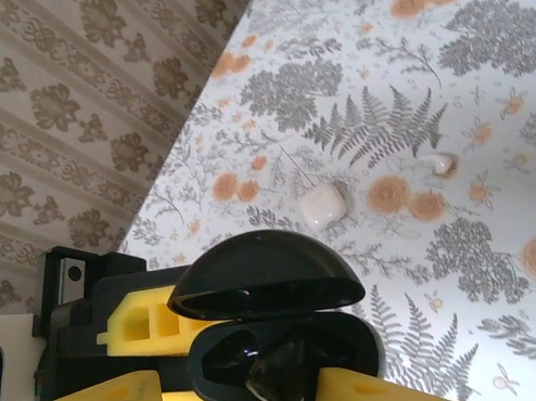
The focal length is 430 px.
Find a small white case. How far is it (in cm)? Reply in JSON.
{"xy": [323, 203], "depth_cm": 43.9}
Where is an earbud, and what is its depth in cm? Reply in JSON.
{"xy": [277, 377], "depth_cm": 9.1}
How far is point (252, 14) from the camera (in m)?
0.66
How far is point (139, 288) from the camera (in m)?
0.14
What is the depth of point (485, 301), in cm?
33.8
